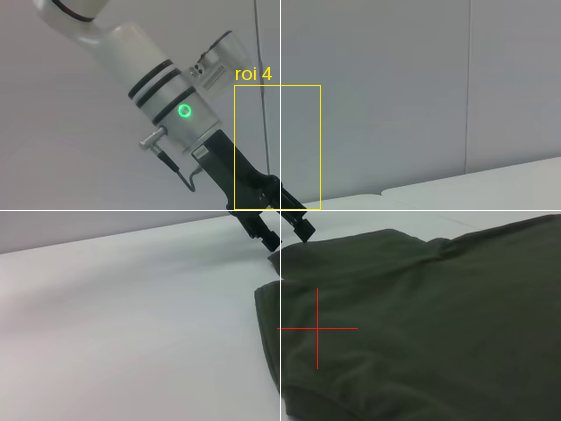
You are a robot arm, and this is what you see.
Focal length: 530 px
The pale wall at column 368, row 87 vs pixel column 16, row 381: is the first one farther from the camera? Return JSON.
{"estimate": true}
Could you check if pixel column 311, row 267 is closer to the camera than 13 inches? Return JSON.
{"estimate": false}
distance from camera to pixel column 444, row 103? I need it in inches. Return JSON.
{"estimate_in": 36.7}
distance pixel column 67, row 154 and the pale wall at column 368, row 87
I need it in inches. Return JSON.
{"estimate_in": 18.6}
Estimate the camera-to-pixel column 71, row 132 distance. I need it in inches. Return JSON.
{"estimate_in": 28.1}
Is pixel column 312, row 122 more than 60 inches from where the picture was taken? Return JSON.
{"estimate": false}
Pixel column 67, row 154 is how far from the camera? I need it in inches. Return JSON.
{"estimate_in": 28.3}
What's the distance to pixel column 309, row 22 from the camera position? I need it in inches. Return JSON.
{"estimate_in": 31.6}
